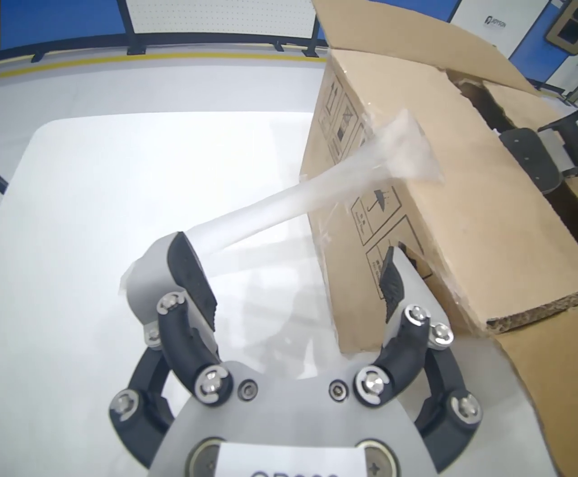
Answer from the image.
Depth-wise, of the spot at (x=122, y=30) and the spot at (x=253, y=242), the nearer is the spot at (x=253, y=242).
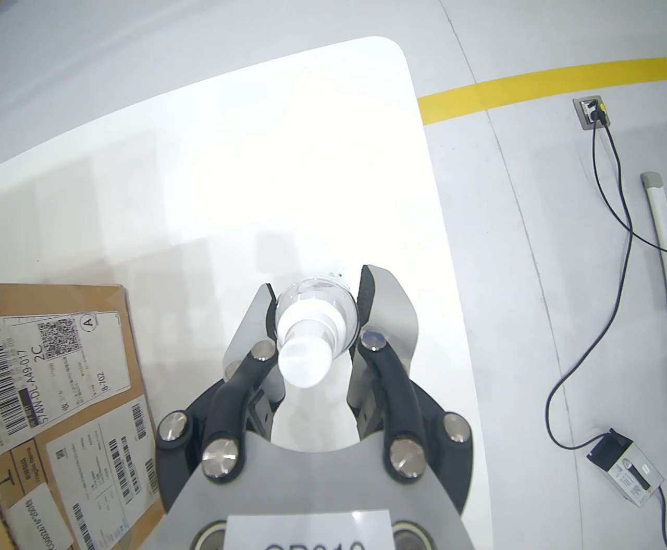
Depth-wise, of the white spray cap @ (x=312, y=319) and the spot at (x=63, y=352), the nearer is the white spray cap @ (x=312, y=319).
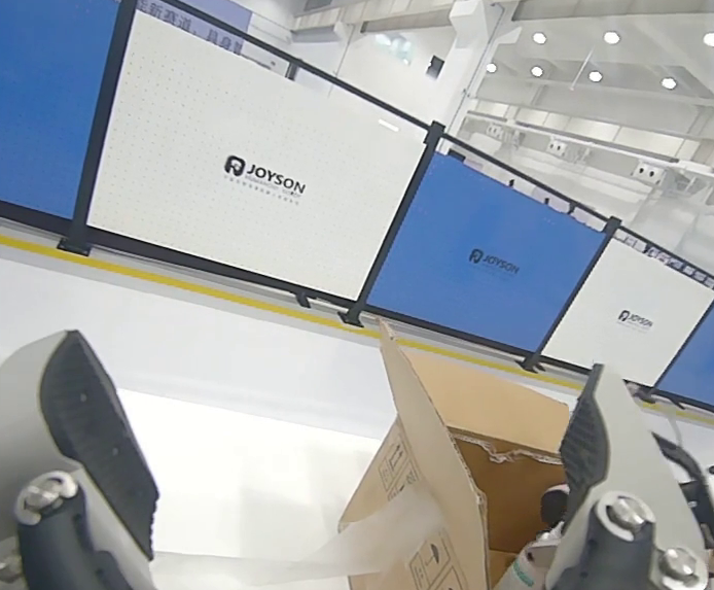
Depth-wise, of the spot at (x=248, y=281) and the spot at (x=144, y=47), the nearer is the spot at (x=144, y=47).
